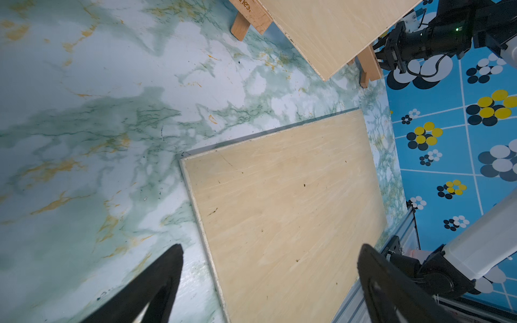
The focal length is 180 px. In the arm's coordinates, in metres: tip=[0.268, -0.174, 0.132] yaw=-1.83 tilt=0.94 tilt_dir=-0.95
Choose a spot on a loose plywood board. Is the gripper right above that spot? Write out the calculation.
Loose plywood board: at (280, 196)
Spot straight below the gripper: (190, 224)
Offset right in the image ≈ 0.120 m
Offset up in the image ≈ 0.025 m
Image right, in the arm's axes = (cos(yaw), sin(yaw)) = (cos(-1.83), sin(-1.83)) = (-0.256, -0.967)
Image up, in the arm's axes = (-sin(yaw), cos(yaw)) = (0.967, -0.256)
Move = offset right × image right + offset up × image up = 0.120 × (-0.256, -0.967) + 0.025 × (0.967, -0.256) = (-0.007, -0.122) m
New position = tip + move = (0.268, -0.174) + (-0.007, -0.122) = (0.261, -0.296) m
Distance to move = √((-0.007)² + (-0.122)²) = 0.122 m
Lined up (within 0.02 m)? 0.122 ≥ 0.02, so no
